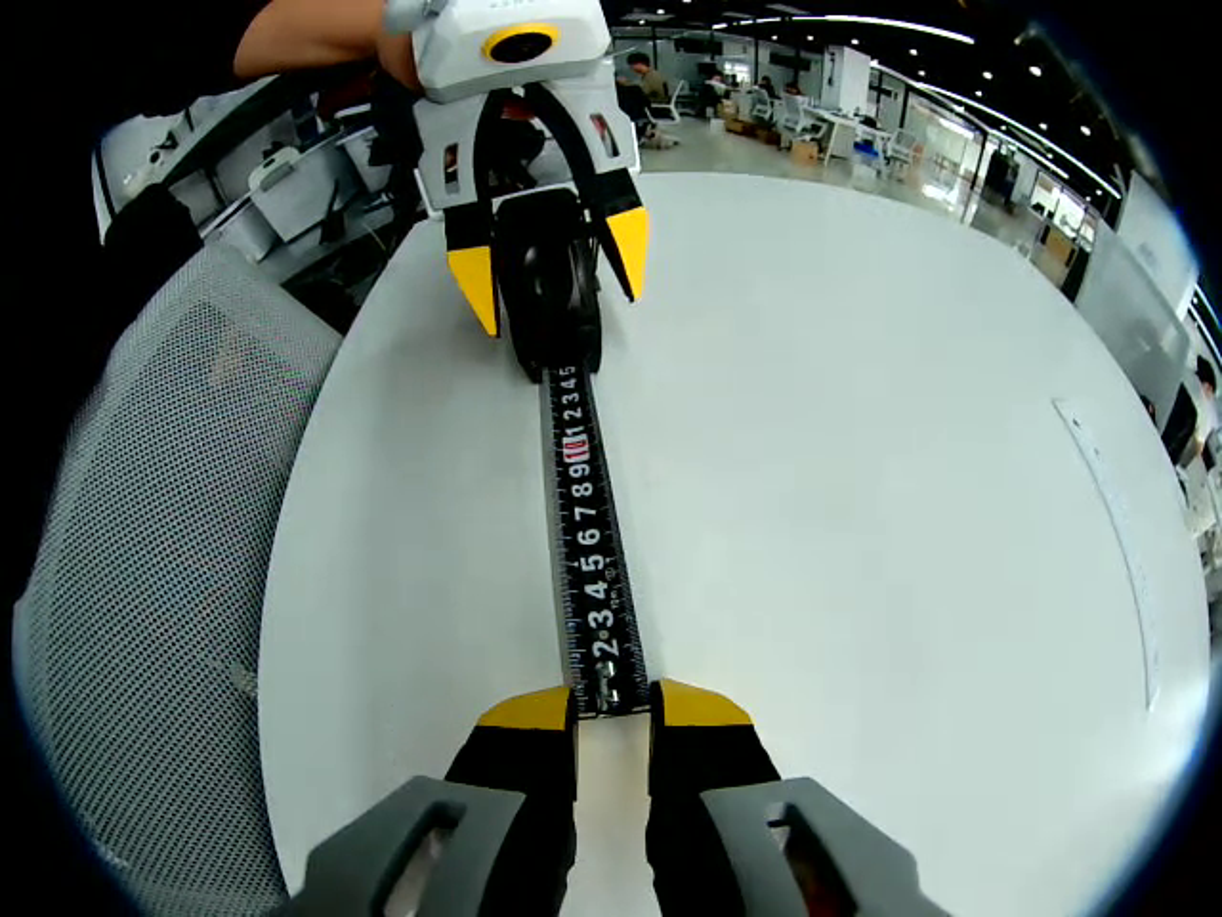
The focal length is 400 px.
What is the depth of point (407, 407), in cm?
19.8
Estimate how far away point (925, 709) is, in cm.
10.4
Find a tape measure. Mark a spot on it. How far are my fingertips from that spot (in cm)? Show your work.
Where the fingertips would meet: pixel (628, 669), depth: about 12.5 cm
Tape measure: pixel (604, 654), depth: about 12.0 cm
Ahead = object depth - fingertip depth = 12.0 - 12.5 = -0.5 cm
Right of the fingertips: about -0.8 cm
Down from the fingertips: about -0.8 cm
Total distance = sqrt(ahead^2 + right^2 + down^2) = sqrt((-0.5)^2 + (-0.8)^2 + (-0.8)^2) = 1.2 cm
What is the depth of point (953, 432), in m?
0.163
